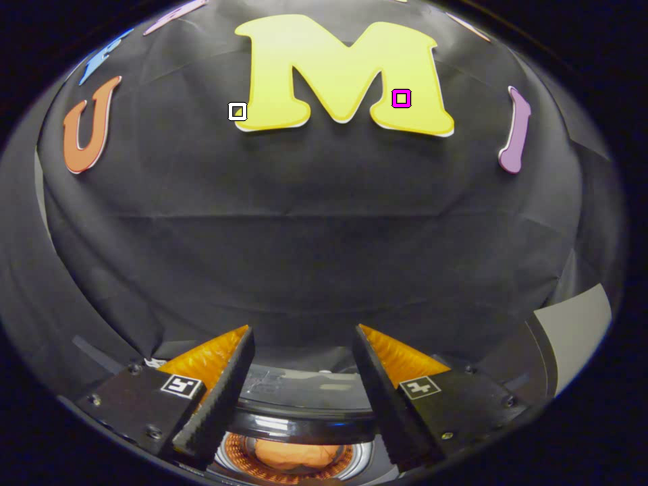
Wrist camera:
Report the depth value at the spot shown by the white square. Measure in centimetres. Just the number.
25.5
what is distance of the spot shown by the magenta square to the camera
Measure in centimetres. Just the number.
24.6
